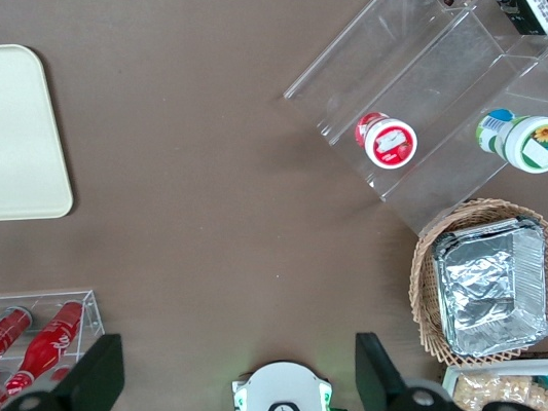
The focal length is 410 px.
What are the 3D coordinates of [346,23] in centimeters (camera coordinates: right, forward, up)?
(9.9, 55.2, 24.8)

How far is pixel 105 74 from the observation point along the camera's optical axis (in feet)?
1.857

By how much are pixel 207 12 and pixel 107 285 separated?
18.23 inches

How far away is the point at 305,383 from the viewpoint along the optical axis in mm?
732

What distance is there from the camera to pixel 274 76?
1.885ft

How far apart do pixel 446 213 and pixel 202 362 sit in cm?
49.8

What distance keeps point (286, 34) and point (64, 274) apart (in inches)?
20.66

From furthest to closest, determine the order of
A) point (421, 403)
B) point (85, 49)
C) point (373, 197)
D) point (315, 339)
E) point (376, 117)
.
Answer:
1. point (315, 339)
2. point (373, 197)
3. point (85, 49)
4. point (376, 117)
5. point (421, 403)

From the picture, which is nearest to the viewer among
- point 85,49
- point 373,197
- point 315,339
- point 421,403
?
point 421,403

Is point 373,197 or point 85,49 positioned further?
point 373,197

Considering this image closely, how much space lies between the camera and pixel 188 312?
0.714 metres

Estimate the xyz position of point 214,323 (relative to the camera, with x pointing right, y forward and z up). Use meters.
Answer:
(-0.106, 0.725, -0.208)

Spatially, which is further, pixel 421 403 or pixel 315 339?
pixel 315 339

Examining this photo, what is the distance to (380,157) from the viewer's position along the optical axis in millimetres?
436

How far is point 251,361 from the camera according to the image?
758 mm

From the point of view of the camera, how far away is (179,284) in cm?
69.4

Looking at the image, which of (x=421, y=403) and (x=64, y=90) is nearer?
(x=421, y=403)

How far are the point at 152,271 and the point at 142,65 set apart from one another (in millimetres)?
331

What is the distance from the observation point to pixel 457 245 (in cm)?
58.7

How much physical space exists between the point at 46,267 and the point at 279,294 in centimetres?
39.1

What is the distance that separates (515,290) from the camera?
2.053ft

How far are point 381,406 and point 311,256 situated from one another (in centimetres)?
57.3

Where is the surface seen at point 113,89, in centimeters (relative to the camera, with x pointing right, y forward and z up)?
(-22.8, 57.4, 16.4)
